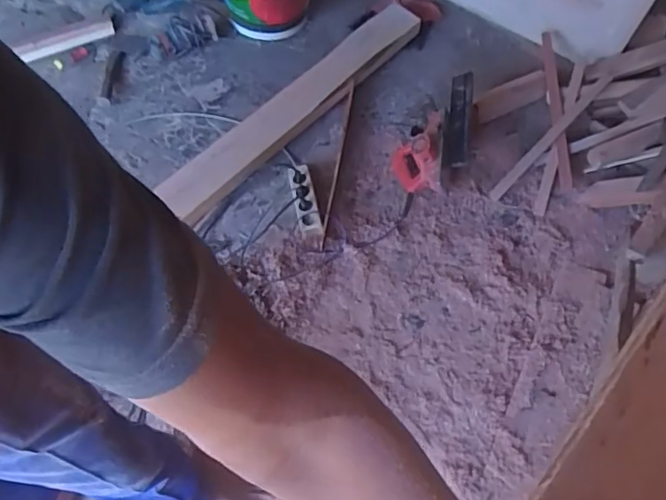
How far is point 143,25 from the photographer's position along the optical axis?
173.4 cm

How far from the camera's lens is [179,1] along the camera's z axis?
171.3cm

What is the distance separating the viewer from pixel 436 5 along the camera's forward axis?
1890 millimetres

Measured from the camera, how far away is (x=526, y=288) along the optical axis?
55.86 inches

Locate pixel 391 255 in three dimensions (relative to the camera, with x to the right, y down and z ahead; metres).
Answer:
(0.150, 0.015, 1.435)

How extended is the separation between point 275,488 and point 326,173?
48.62 inches

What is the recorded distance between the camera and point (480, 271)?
56.70 inches

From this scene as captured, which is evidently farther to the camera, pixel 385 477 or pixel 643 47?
pixel 643 47

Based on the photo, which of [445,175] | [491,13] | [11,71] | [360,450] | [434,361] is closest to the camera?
[11,71]

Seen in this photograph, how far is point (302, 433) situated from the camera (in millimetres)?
303

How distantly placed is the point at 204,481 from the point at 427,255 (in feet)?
2.485

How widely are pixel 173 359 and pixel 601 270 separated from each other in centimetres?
143.3

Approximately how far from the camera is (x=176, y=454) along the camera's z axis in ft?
3.083

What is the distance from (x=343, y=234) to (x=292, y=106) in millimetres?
415

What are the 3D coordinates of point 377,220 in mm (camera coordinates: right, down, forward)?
(117, -78, 1477)

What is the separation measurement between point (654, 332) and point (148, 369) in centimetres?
60.9

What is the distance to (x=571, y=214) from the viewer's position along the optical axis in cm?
152.6

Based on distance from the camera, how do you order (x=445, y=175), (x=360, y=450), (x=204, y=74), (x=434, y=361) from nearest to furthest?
(x=360, y=450)
(x=434, y=361)
(x=445, y=175)
(x=204, y=74)

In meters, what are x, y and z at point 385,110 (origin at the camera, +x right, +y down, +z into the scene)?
(0.155, -0.410, 1.653)

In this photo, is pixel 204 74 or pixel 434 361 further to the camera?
pixel 204 74

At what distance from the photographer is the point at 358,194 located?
59.70 inches

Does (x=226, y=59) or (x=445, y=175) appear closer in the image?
(x=445, y=175)

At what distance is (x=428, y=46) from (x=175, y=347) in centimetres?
169.1
